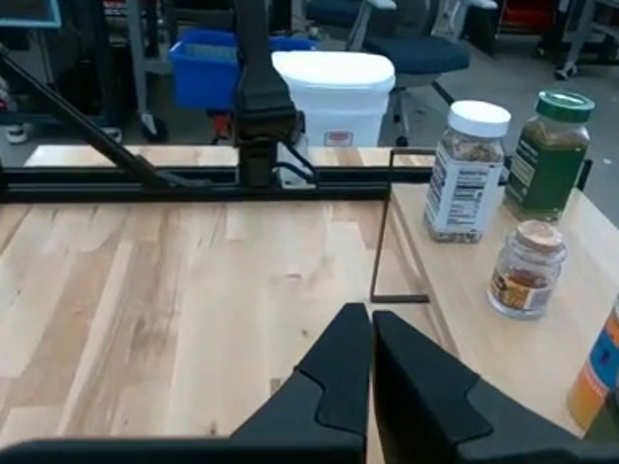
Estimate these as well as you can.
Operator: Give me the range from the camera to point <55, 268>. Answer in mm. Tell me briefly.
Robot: The estimated depth of point <55, 268> from the camera is 613 millimetres.
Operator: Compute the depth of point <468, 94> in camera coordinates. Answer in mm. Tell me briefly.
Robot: Point <468, 94> is at a depth of 3638 millimetres.
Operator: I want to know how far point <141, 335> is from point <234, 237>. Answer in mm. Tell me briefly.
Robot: The distance of point <141, 335> from point <234, 237> is about 196 millimetres.
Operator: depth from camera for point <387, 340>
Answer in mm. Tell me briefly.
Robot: In this image, the depth of point <387, 340> is roughly 88 millimetres.
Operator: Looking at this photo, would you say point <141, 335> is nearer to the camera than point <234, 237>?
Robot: Yep.
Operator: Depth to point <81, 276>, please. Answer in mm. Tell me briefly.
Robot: Looking through the camera, point <81, 276> is about 602 millimetres away.
